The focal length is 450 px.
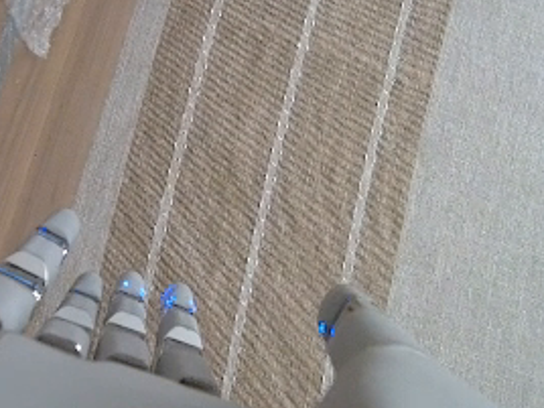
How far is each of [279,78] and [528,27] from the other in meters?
0.321

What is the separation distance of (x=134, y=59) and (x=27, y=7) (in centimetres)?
27.8

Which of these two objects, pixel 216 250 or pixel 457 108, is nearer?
pixel 216 250

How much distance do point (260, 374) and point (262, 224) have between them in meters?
0.153

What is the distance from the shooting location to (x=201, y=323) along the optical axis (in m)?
0.473

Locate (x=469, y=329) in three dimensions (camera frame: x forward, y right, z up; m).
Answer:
(0.557, 0.218, -0.136)

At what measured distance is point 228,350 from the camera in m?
0.476

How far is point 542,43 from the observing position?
2.131 ft

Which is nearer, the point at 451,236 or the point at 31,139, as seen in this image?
the point at 31,139

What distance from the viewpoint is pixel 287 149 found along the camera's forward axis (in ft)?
1.758

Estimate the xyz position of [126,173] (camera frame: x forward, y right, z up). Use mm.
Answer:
(481, -161, 31)

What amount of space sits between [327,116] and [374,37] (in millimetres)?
109

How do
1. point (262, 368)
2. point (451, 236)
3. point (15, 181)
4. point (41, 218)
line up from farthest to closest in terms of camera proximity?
point (451, 236)
point (262, 368)
point (41, 218)
point (15, 181)

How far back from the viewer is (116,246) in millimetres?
463

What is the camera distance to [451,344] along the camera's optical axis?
0.548 m

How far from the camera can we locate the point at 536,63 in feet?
2.107

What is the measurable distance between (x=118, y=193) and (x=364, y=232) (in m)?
0.280

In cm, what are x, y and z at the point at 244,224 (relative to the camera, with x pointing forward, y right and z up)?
(50.7, -3.4, -2.2)

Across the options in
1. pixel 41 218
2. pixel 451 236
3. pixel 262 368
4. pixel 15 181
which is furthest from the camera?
pixel 451 236

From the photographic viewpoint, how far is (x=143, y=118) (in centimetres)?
49.7

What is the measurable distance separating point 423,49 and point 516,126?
14.1 cm

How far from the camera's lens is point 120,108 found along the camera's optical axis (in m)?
0.493

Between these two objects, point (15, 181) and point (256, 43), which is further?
point (256, 43)
